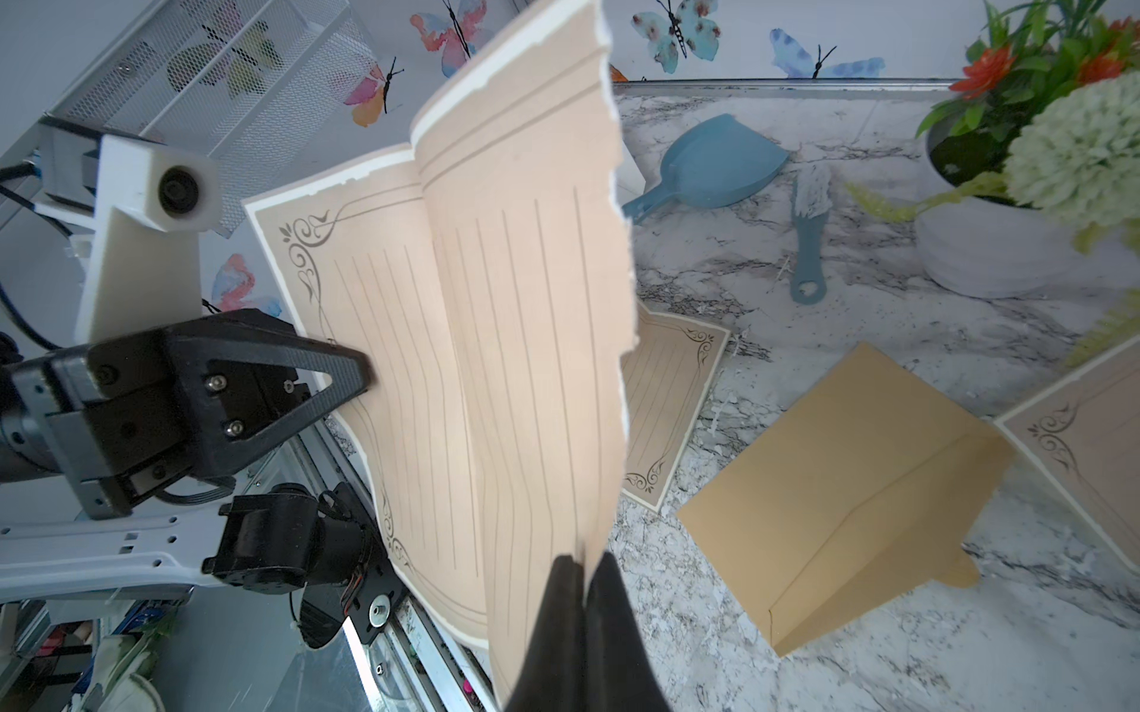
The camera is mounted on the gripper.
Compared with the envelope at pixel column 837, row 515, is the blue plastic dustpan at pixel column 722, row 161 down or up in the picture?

Up.

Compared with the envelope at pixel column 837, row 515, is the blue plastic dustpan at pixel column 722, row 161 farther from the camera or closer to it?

Farther.

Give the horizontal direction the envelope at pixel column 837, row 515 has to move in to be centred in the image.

Left.

